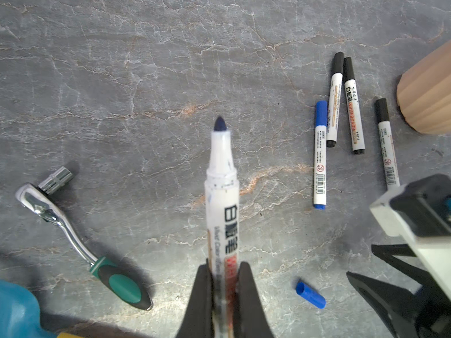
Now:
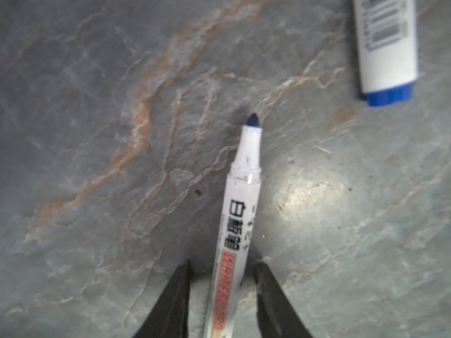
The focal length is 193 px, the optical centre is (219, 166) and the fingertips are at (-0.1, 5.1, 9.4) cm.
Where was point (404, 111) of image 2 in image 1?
[323, 214]
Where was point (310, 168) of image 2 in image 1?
[296, 221]
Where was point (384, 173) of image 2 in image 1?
[316, 233]
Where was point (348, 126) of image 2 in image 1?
[308, 212]
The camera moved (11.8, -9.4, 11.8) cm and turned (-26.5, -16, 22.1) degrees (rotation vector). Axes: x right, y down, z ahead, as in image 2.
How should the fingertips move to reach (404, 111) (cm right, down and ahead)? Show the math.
In image 1: (323, 214)
Lens distortion: small, but non-square pixels can throw off triangulation
Depth by eye ≈ 7.6 cm
Right of the camera ≈ 7.3 cm
Down from the camera ≈ -2.0 cm
From the fingertips = (right, down, depth) - fingertips = (7.3, -2.0, 7.6) - (-0.1, 5.1, 9.4) = (7.4, -7.1, -1.8) cm
Between the fingers? no
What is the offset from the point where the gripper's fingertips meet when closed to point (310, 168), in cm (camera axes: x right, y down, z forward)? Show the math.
In image 1: (296, 221)
Lens distortion: small, but non-square pixels can throw off triangulation
Depth by eye ≈ 8.2 cm
Right of the camera = (x - centre x) × depth / focal length = (310 - 219) × 8.2 / 193 = 3.9 cm
Down from the camera = (y - centre y) × depth / focal length = (168 - 166) × 8.2 / 193 = 0.1 cm
From the fingertips = (right, down, depth) - fingertips = (3.9, 0.1, 8.2) - (-0.1, 5.1, 9.4) = (4.0, -5.0, -1.2) cm
Between the fingers? no
